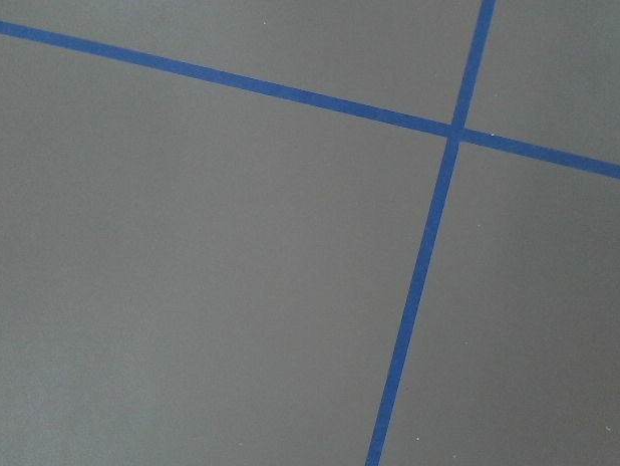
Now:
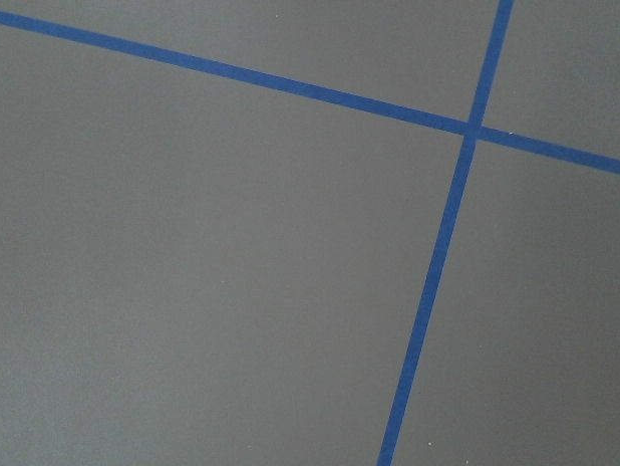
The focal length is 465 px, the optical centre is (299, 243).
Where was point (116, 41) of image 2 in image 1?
[108, 48]
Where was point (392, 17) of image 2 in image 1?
[377, 23]
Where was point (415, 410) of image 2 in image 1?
[403, 407]
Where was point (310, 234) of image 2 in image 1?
[299, 235]
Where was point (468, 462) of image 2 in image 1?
[455, 458]
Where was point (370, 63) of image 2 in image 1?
[356, 68]
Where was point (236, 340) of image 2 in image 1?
[227, 340]
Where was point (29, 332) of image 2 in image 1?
[23, 334]
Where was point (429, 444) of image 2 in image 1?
[417, 440]
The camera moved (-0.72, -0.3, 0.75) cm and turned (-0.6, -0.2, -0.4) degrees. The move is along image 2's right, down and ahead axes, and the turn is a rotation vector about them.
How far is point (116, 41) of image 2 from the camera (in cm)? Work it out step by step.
Same point in image 1: (108, 48)
Lens distortion: small
Without the rotation = (108, 48) rotated by (0.6, 0.2, 0.4) degrees = (110, 41)
Parallax in x = 110 - 116 = -6 px, too small to triangulate
Depth by eye ~ 34.3 cm
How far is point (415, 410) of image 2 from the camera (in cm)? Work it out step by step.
Same point in image 1: (403, 407)
Lens distortion: small
Without the rotation = (403, 407) rotated by (0.6, 0.2, 0.4) degrees = (403, 402)
Parallax in x = 403 - 415 = -12 px
Pixels from centre = 403 - 299 = 104 px
Depth = (focal length * move right - pixels from centre * move ahead) / parallax = (465 * (-0.72) - 104 * 0.75) / (-12) = (-334.8 - 78) / (-12) = -412.8 / (-12) = 34.4 cm
